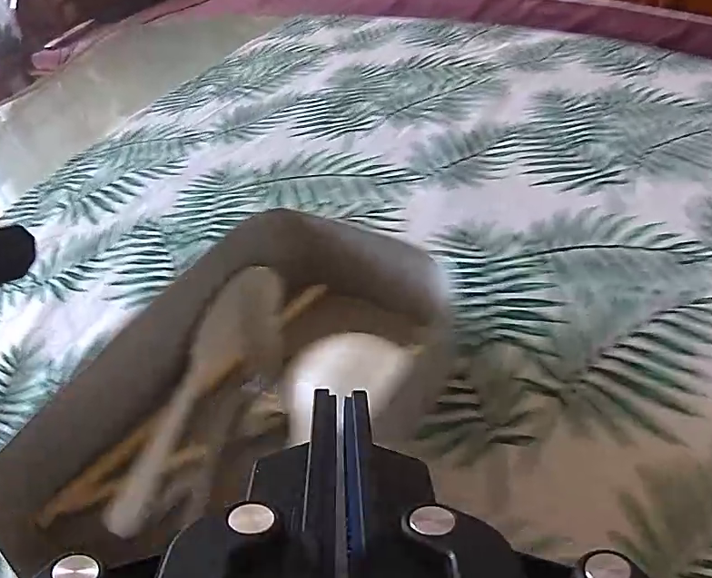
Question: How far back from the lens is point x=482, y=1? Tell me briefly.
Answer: It's roughly 39.3in from the lens.

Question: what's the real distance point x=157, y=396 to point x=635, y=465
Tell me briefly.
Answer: That's roughly 8.8in.

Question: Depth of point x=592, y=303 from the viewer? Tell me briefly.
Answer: Somewhere near 10.8in.

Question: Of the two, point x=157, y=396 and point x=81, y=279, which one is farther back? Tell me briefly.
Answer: I'd go with point x=81, y=279.

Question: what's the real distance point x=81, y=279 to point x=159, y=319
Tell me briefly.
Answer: Estimated: 5.7in.

